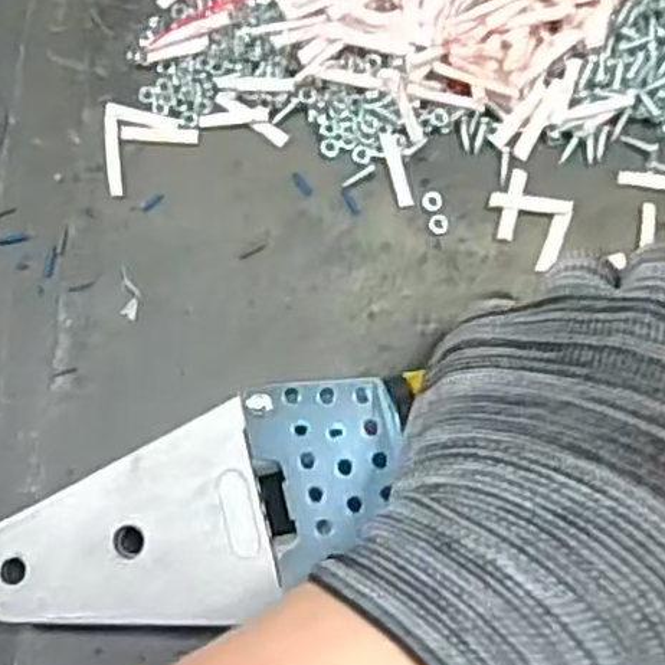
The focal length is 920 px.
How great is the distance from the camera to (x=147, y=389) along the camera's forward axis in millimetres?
315

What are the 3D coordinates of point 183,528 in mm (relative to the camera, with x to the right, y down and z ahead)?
(-46, 59, 284)

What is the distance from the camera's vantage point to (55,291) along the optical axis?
1.052ft

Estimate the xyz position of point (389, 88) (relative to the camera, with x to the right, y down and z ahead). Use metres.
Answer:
(0.021, -0.090, 0.336)

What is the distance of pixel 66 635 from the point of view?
0.964 ft

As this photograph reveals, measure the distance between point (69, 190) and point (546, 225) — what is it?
17.3 cm

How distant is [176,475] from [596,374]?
12.8cm

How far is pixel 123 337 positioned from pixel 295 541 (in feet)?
0.302

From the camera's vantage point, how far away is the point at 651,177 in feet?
1.144

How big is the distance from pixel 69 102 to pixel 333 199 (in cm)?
10.6

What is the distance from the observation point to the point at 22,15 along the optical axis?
34.3 cm

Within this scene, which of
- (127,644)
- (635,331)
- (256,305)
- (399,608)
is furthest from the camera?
(256,305)

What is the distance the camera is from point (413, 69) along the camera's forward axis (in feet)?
1.100

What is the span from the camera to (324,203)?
0.335m

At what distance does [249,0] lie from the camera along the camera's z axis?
13.35 inches

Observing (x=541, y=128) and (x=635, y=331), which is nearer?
(x=635, y=331)

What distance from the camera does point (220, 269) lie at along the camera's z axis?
0.327 metres

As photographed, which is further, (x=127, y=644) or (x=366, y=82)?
(x=366, y=82)

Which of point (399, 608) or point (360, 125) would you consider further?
point (360, 125)

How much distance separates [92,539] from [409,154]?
0.173m

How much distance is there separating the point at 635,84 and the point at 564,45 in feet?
0.103

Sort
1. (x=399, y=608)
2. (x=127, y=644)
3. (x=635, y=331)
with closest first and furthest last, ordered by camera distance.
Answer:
(x=399, y=608), (x=635, y=331), (x=127, y=644)

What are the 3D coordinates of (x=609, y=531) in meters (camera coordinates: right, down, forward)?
(0.060, 0.043, 0.217)
